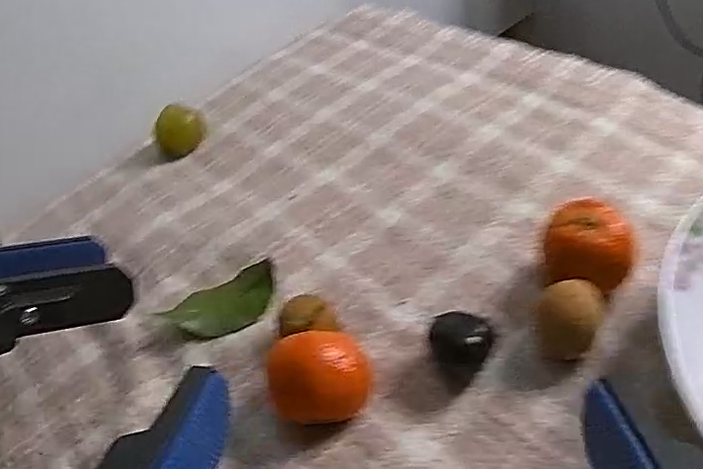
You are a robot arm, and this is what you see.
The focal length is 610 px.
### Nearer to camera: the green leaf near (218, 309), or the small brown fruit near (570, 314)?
small brown fruit

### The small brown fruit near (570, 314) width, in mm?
24

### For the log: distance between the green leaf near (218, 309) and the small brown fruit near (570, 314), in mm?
151

